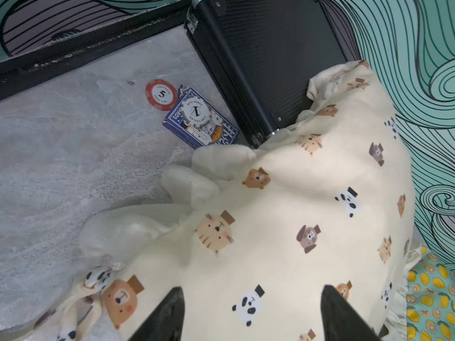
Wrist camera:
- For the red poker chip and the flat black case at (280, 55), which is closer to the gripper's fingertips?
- the red poker chip
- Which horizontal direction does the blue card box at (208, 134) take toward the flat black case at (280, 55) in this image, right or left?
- right
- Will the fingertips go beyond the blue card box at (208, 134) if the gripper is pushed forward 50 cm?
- yes
